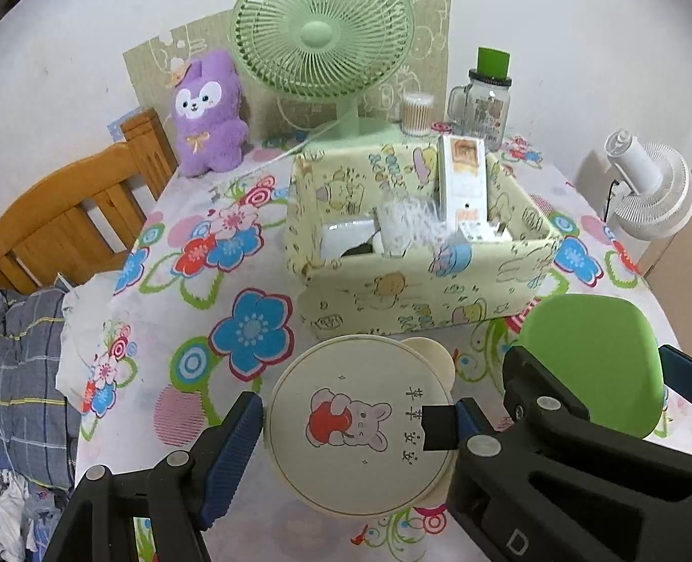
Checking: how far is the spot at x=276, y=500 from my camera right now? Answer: roughly 17.7 cm
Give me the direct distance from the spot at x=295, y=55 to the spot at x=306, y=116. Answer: roughly 26.1 cm
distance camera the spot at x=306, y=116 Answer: roughly 53.7 cm
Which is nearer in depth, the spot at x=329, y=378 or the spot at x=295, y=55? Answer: the spot at x=329, y=378
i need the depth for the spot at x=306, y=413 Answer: roughly 10.8 cm
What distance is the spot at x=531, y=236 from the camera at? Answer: roughly 21.6 cm
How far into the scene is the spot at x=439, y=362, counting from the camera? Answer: roughly 11.7 cm
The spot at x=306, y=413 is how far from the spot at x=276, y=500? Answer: roughly 13.2 cm
